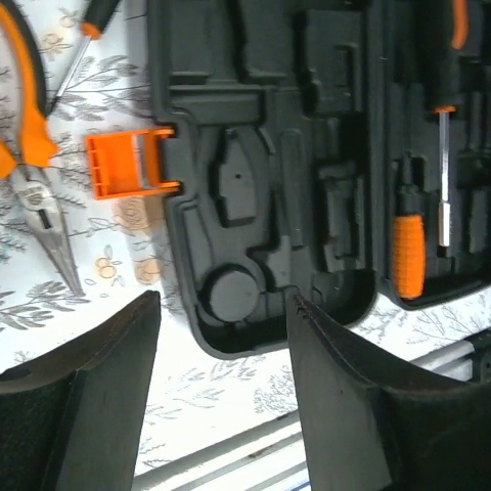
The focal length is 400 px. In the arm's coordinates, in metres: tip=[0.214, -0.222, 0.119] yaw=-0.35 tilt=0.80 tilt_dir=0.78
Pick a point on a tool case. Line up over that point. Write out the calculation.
Tool case: at (292, 99)
Where the gripper would land: (152, 252)
Gap right in the image ≈ 0.091 m
Gap up in the image ≈ 0.097 m
Image right, in the arm's axes = (cos(yaw), sin(yaw)) = (cos(-0.35), sin(-0.35)) = (0.939, -0.343)
Image up, in the arm's axes = (-sin(yaw), cos(yaw)) = (0.343, 0.939)
Move = gap right × image right + gap up × image up = 0.091 × (0.939, -0.343) + 0.097 × (0.343, 0.939) = (0.119, 0.060) m
Goal = tip + move = (0.214, -0.222) + (0.119, 0.060) = (0.333, -0.162) m
Distance to move = √(0.119² + 0.060²) = 0.133 m
Lined up already (within 0.02 m)? 0.133 ≥ 0.02, so no
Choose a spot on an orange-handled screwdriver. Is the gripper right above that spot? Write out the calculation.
Orange-handled screwdriver: at (409, 260)
Where the gripper would land: (152, 252)
Gap right in the image ≈ 0.180 m
Gap up in the image ≈ -0.011 m
Image right, in the arm's axes = (cos(yaw), sin(yaw)) = (cos(-0.35), sin(-0.35)) = (0.939, -0.343)
Image up, in the arm's axes = (-sin(yaw), cos(yaw)) = (0.343, 0.939)
Move = gap right × image right + gap up × image up = 0.180 × (0.939, -0.343) + (-0.011) × (0.343, 0.939) = (0.165, -0.072) m
Goal = tip + move = (0.214, -0.222) + (0.165, -0.072) = (0.379, -0.294) m
Distance to move = √(0.165² + (-0.072)²) = 0.180 m
Lined up (within 0.02 m)? 0.180 ≥ 0.02, so no
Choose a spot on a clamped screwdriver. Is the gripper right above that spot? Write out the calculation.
Clamped screwdriver: at (441, 17)
Where the gripper would land: (152, 252)
Gap right in the image ≈ 0.196 m
Gap up in the image ≈ 0.157 m
Image right, in the arm's axes = (cos(yaw), sin(yaw)) = (cos(-0.35), sin(-0.35)) = (0.939, -0.343)
Image up, in the arm's axes = (-sin(yaw), cos(yaw)) = (0.343, 0.939)
Move = gap right × image right + gap up × image up = 0.196 × (0.939, -0.343) + 0.157 × (0.343, 0.939) = (0.238, 0.080) m
Goal = tip + move = (0.214, -0.222) + (0.238, 0.080) = (0.452, -0.142) m
Distance to move = √(0.238² + 0.080²) = 0.251 m
Lined up (within 0.02 m)? 0.251 ≥ 0.02, so no
